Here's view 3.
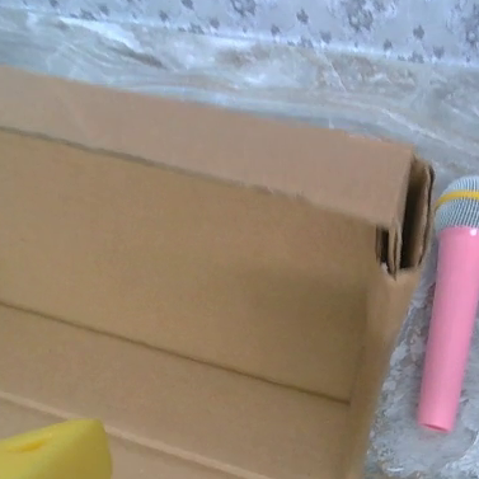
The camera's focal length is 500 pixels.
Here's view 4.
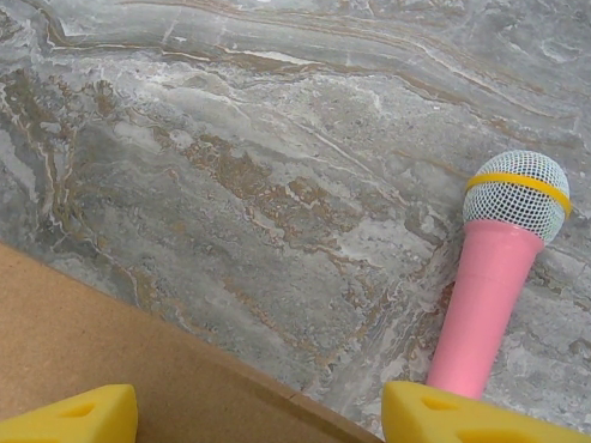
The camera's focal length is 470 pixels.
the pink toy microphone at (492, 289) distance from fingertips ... 7.2 inches.
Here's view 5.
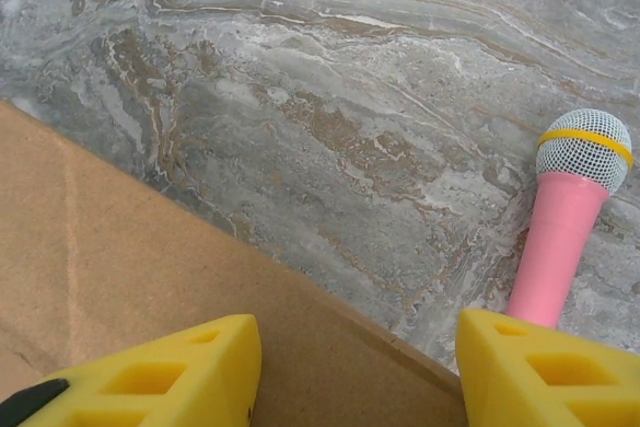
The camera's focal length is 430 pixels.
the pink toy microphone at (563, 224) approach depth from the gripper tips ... 5.1 inches.
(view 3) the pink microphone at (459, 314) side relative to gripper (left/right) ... Right.
